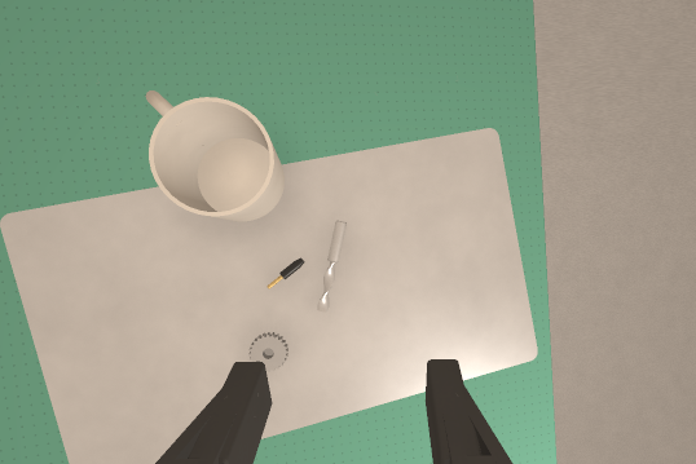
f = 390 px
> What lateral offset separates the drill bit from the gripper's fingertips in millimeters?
41 left
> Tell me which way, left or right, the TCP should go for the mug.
left
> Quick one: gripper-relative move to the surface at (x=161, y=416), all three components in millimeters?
207 left, then 238 down, then 196 forward
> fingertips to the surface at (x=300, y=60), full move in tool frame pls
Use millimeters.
72 left, then 74 up, then 360 forward
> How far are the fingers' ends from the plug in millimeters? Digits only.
301
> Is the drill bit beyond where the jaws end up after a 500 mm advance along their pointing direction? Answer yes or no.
No
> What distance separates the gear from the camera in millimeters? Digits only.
387
